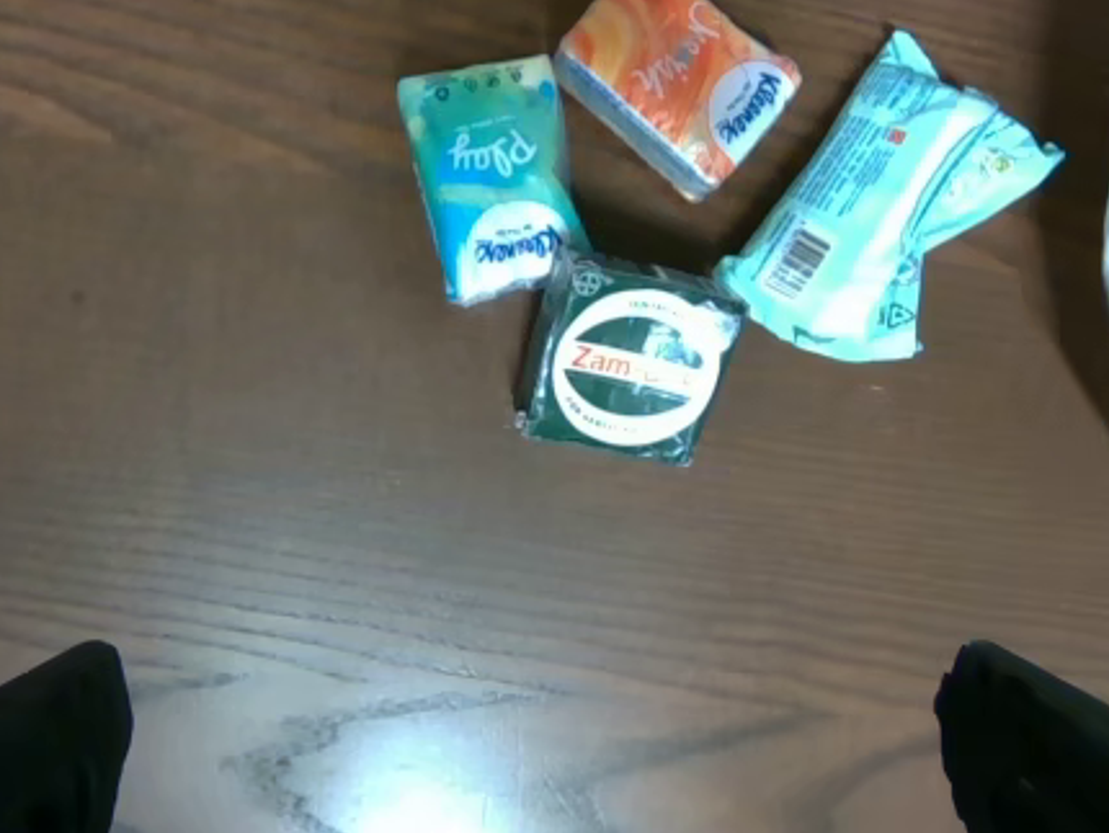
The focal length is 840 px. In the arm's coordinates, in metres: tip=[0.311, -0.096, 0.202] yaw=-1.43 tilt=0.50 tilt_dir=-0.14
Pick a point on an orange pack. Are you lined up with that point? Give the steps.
Orange pack: at (664, 68)
Spot straight below the gripper: (438, 499)
Error right in the image ≈ 0.073 m
Error up in the image ≈ 0.148 m
Image right, in the arm's axes = (cos(yaw), sin(yaw)) = (cos(-1.43), sin(-1.43)) = (0.140, -0.990)
Image up, in the arm's axes = (-sin(yaw), cos(yaw)) = (0.990, 0.140)
Move = error right × image right + error up × image up = 0.073 × (0.140, -0.990) + 0.148 × (0.990, 0.140) = (0.157, -0.052) m
Target = tip + move = (0.311, -0.096) + (0.157, -0.052) = (0.468, -0.148) m
Distance to move = √(0.157² + (-0.052)²) = 0.165 m
Lined up (within 0.02 m)? 0.165 ≥ 0.02, so no
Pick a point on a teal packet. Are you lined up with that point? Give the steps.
Teal packet: at (927, 161)
Spot straight below the gripper: (438, 499)
Error right in the image ≈ 0.165 m
Error up in the image ≈ 0.120 m
Image right, in the arm's axes = (cos(yaw), sin(yaw)) = (cos(-1.43), sin(-1.43)) = (0.140, -0.990)
Image up, in the arm's axes = (-sin(yaw), cos(yaw)) = (0.990, 0.140)
Move = error right × image right + error up × image up = 0.165 × (0.140, -0.990) + 0.120 × (0.990, 0.140) = (0.142, -0.147) m
Target = tip + move = (0.311, -0.096) + (0.142, -0.147) = (0.453, -0.243) m
Distance to move = √(0.142² + (-0.147)²) = 0.204 m
Lined up (within 0.02 m)? 0.204 ≥ 0.02, so no
